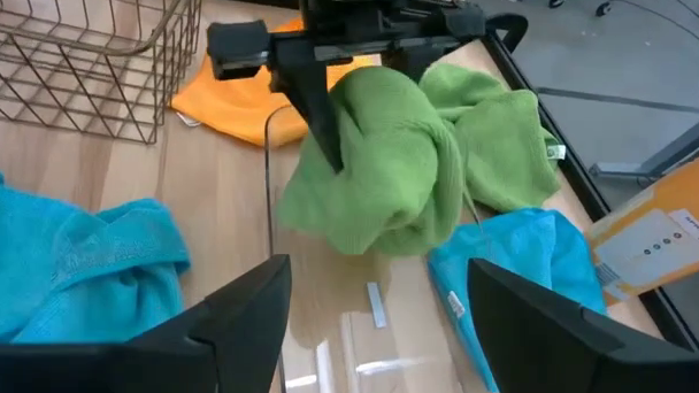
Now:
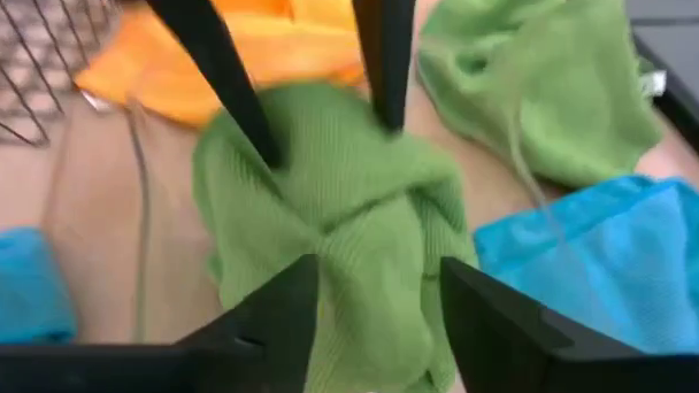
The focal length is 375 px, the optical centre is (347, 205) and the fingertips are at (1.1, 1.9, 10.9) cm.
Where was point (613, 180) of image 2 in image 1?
[522, 209]
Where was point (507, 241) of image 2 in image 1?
[456, 240]
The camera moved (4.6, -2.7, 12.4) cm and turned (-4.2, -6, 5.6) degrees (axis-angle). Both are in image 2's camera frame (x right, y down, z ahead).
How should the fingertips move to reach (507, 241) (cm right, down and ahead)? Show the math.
Same point in image 1: (456, 240)
Lens distortion: small
Corrected for the turn = (456, 240) rotated by (4.2, 6, -5.6) degrees = (501, 200)
Disparity in y = 200 - 241 = -41 px
Pixels from centre = 200 - 205 = -5 px
Depth = (focal length · move down - pixels from centre · move ahead) / disparity = (375 · (-2.7) - (-5) · 12.4) / (-41) = (-1012.5 - (-62)) / (-41) = -950.5 / (-41) = 23.2 cm
Right of the camera = (x - centre x) · depth / focal length = (507 - 347) · 23.2 / 375 = 9.9 cm
Down from the camera = (y - centre y) · depth / focal length = (241 - 205) · 23.2 / 375 = 2.2 cm
Offset = (right, down, depth) - fingertips = (9.9, 2.2, 23.2) - (1.1, 1.9, 10.9) = (8.8, 0.3, 12.3) cm
Between the fingers? no
